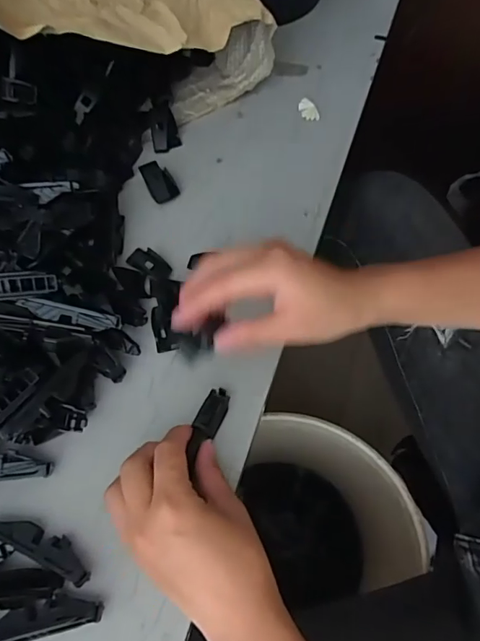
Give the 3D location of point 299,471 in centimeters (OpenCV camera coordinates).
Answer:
(10.6, 27.0, 81.8)

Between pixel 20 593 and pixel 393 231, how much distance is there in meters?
0.428

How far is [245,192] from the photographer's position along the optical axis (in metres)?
0.440

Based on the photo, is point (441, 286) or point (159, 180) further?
point (159, 180)

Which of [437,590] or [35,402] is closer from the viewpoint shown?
[35,402]

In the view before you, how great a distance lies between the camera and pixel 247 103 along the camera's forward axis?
0.489m

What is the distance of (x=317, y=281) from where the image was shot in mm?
307

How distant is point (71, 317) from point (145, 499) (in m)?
0.150

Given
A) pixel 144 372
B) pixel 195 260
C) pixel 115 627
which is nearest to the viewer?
pixel 115 627

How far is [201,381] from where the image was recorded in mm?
349

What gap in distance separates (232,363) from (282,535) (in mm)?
524

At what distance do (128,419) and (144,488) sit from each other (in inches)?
2.99

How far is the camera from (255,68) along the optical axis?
0.494m

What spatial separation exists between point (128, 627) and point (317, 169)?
1.327ft

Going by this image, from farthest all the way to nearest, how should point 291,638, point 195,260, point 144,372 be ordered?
point 195,260 > point 144,372 > point 291,638

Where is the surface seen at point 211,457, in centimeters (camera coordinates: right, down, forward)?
(-2.0, 9.3, 31.1)

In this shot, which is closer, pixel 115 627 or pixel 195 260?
pixel 115 627

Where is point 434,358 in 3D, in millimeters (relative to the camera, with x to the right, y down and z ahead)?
(189, 37, 450)

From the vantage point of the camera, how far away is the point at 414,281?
32.1cm

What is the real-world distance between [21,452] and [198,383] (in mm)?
135

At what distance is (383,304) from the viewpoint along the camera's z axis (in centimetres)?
32.1

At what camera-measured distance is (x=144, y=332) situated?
0.375 metres

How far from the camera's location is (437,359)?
0.448 metres
